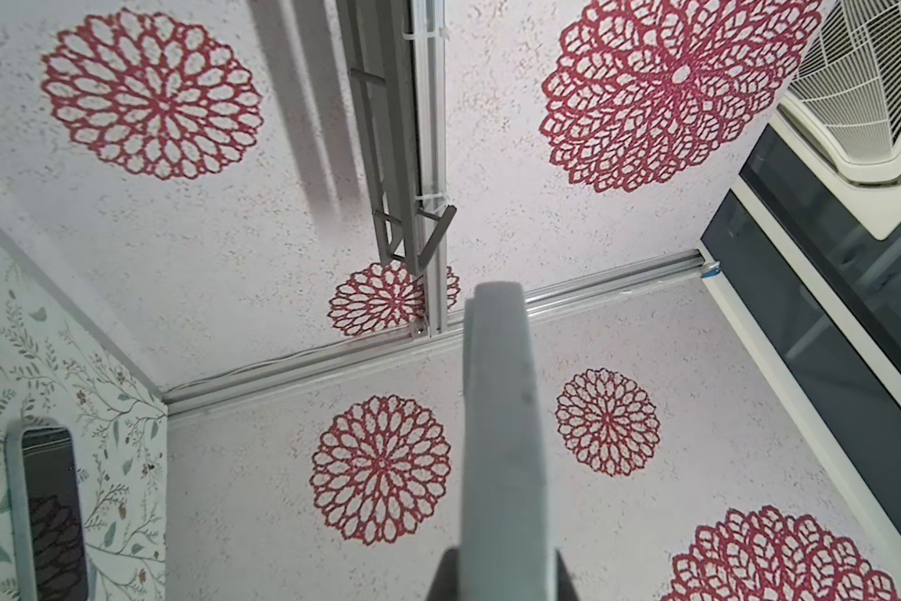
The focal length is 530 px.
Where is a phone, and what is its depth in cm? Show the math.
Pixel: (37, 444)
Edges: (13, 528), (81, 520)
Size in pixels = √((81 - 13)² + (528 - 520)²) = 68 px
Physical size ≈ 5.9 cm
Depth = focal length · physical size / size in pixels = 530 · 5.9 / 68 = 46.0 cm
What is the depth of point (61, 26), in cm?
40.7
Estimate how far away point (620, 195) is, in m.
0.810
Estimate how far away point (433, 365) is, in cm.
88.7
